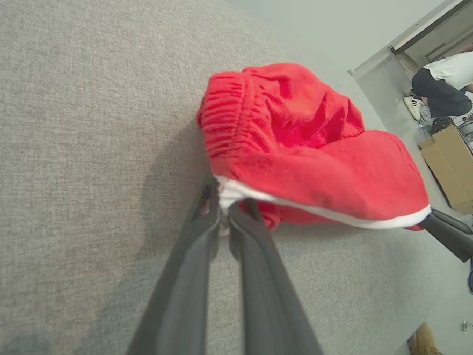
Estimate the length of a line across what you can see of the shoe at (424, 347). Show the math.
Actual size ≈ 8.2 cm
Edge pixels: (411, 354), (435, 343)
Size in the image = √((435 − 411)² + (354 − 343)²) = 26 px
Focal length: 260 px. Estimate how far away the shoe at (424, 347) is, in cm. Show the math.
Depth = focal length × actual size / size in the image = 260 × 8.2 / 26 = 82.0 cm
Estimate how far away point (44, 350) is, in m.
0.101
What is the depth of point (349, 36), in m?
0.912
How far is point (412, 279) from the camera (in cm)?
32.4
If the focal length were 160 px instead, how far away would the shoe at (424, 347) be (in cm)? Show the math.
Depth = focal length × actual size / size in the image = 160 × 8.2 / 26 = 50.5 cm
